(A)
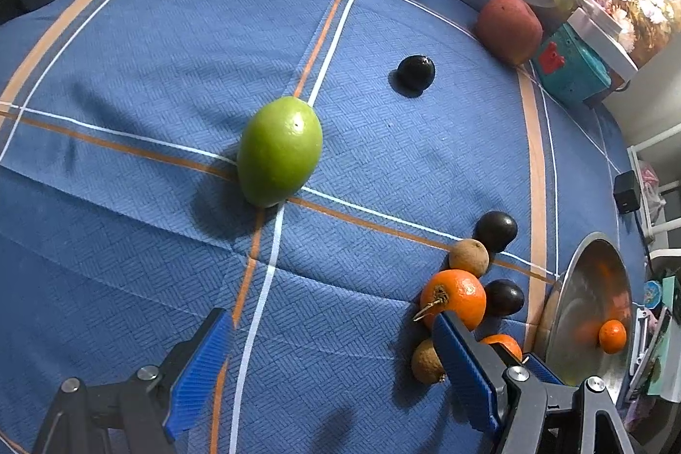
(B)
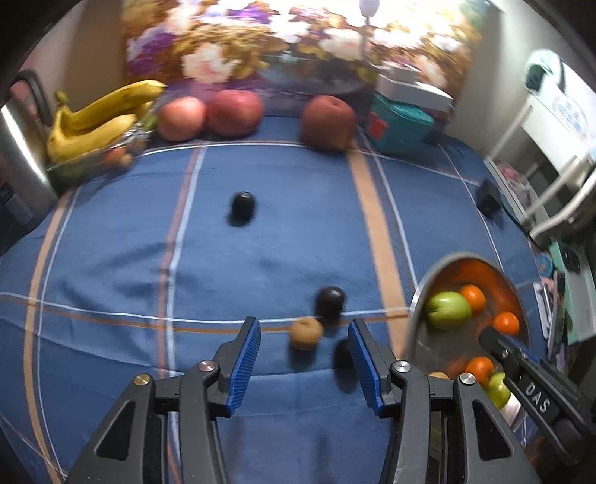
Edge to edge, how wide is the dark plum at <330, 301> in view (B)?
2.2 centimetres
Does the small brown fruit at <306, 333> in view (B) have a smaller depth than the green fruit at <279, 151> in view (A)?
No
